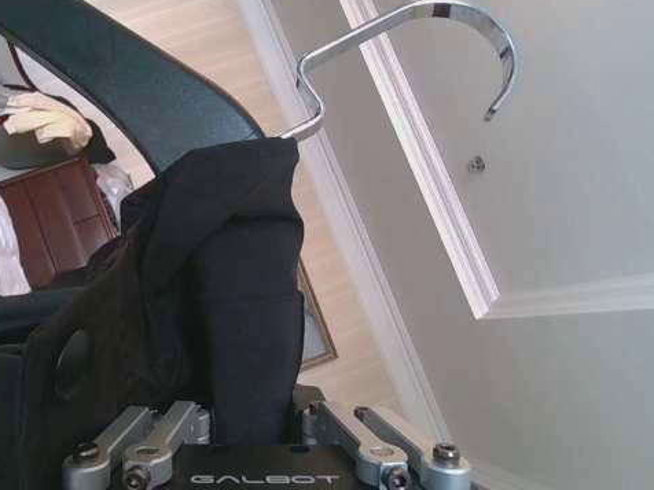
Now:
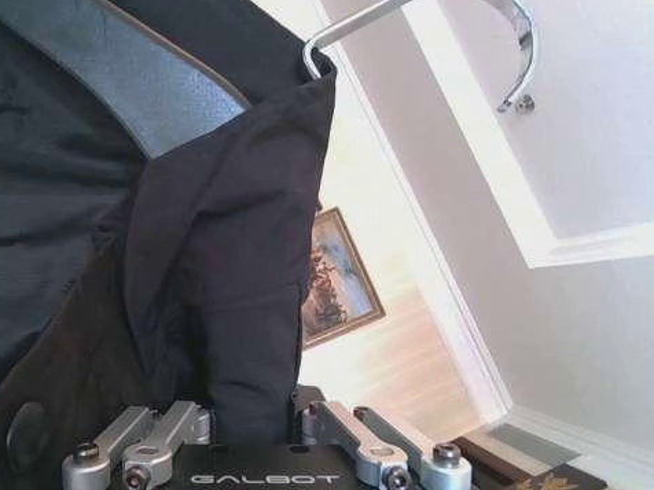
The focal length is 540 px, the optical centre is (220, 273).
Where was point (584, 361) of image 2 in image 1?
[523, 411]
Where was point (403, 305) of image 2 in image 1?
[354, 349]
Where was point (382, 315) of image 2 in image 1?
[335, 357]
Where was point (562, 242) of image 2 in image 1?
[506, 296]
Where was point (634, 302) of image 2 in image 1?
[569, 356]
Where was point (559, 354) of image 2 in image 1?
[500, 404]
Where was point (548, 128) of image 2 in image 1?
[497, 188]
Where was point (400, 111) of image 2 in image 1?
[361, 161]
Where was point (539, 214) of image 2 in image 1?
[486, 268]
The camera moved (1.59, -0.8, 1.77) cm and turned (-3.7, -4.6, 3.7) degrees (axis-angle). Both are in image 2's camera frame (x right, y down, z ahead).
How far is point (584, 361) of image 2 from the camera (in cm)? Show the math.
In image 1: (523, 411)
Lens distortion: small
Without the rotation = (523, 411) rotated by (3.7, 4.6, -3.7) degrees = (586, 359)
Parallax in x = 586 − 584 = 2 px, too small to triangulate
Depth ≈ 262.2 cm
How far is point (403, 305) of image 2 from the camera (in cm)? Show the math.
In image 1: (354, 349)
Lens distortion: small
Without the rotation = (354, 349) rotated by (3.7, 4.6, -3.7) degrees = (404, 305)
Parallax in x = 404 − 403 = 1 px, too small to triangulate
Depth ≈ 368.8 cm
